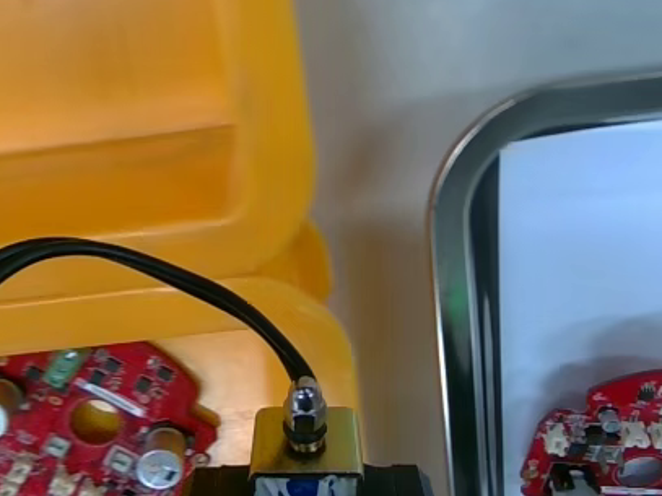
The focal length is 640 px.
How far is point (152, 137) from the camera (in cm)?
20.7
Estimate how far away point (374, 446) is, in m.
0.25
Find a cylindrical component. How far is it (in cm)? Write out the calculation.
Pixel: (163, 454)
Edges: (161, 428), (161, 488)
Span in the image = 488 − 428 = 60 px
Physical span ≈ 2.0 cm
Distance = focal length × physical span / span in the image = 640 × 2.0 / 60 = 21.3 cm
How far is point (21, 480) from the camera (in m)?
0.24
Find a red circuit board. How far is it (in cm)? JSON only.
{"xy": [142, 389], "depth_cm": 23.5}
